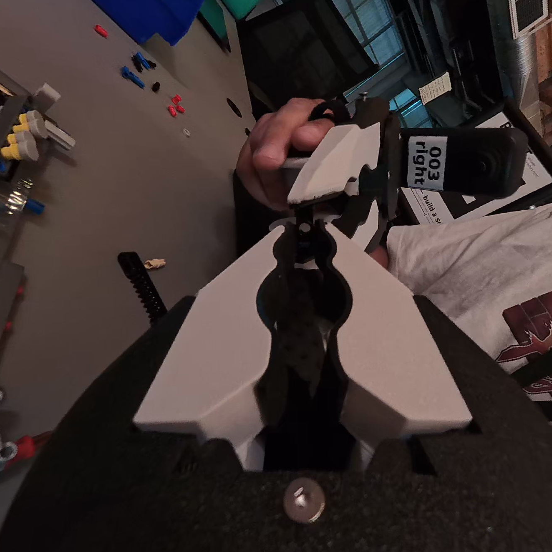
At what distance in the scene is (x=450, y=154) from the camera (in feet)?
0.73

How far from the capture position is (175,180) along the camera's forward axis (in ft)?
0.96

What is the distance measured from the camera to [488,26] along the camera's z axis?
3.90m

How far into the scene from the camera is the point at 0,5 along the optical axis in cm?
22.8

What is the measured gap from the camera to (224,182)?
0.37m

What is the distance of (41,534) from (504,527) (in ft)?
0.22

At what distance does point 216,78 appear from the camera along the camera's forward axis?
56.0 cm

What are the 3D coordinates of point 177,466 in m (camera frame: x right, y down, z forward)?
(-0.016, 0.032, 0.060)

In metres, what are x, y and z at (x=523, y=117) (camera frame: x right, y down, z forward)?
(0.530, -0.340, 0.655)

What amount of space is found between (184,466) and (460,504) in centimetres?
4.5

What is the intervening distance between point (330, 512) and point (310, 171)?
4.76 inches

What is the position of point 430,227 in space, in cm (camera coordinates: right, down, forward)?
(21.9, -7.0, 44.8)

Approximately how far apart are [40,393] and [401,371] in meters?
0.14

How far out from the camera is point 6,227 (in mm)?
151

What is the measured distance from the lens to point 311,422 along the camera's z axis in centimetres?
23.7

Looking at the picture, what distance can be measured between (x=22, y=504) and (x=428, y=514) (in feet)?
0.20

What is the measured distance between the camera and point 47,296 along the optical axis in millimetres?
159
